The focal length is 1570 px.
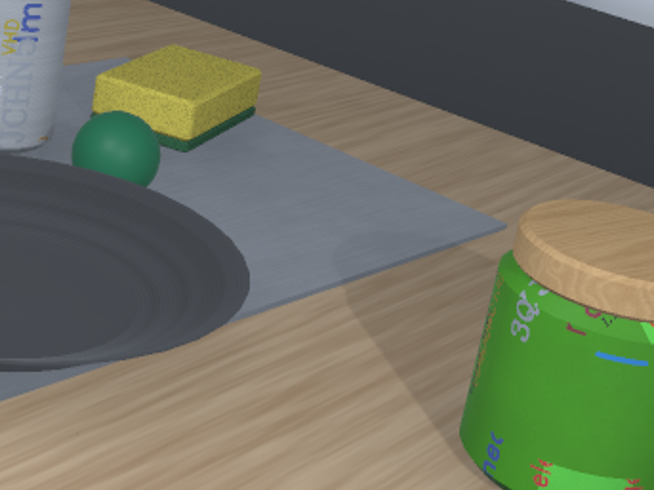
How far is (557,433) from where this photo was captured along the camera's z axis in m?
0.55

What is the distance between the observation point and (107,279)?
25.91 inches

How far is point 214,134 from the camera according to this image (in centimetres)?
85.9

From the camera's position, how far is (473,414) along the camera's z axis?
0.58m

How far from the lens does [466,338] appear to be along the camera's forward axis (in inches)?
27.08

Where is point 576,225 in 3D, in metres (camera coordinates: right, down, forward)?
(0.089, -0.007, 0.566)

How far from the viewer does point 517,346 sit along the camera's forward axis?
55.1 centimetres

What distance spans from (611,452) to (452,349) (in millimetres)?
138

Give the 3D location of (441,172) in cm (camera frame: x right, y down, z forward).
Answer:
(6.5, -4.1, 88.9)

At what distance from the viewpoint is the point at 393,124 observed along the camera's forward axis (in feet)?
3.13

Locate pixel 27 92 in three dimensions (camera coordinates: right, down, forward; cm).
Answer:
(-14.8, -7.5, 76.9)

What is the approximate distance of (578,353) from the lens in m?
0.54

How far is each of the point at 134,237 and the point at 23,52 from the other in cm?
13.4

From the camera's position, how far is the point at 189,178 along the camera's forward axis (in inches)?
31.42
